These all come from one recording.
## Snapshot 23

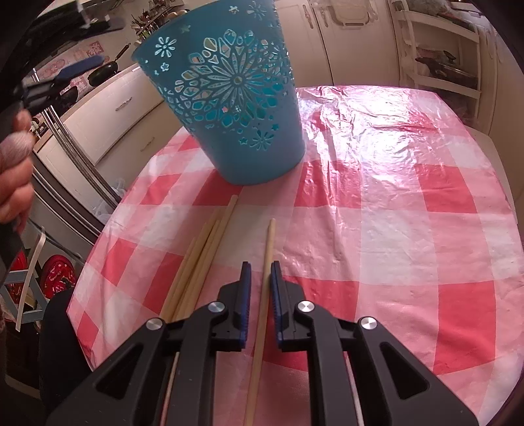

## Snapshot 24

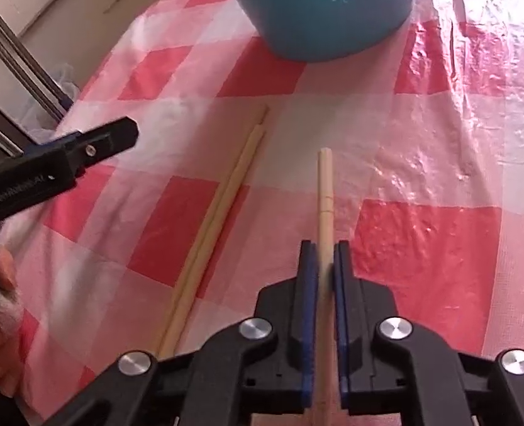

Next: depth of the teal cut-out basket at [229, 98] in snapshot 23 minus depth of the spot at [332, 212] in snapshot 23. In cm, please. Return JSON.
{"value_cm": -2.5}

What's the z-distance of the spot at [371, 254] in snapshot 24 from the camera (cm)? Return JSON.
{"value_cm": 13.7}

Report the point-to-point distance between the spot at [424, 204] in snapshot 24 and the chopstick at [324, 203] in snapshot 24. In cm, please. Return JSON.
{"value_cm": 3.8}

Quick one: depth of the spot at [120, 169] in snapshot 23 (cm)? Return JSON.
{"value_cm": 95.8}

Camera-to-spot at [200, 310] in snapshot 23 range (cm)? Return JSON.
{"value_cm": 7.6}

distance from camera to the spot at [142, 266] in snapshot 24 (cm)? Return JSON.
{"value_cm": 18.7}

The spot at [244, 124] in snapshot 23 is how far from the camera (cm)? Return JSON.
{"value_cm": 13.7}

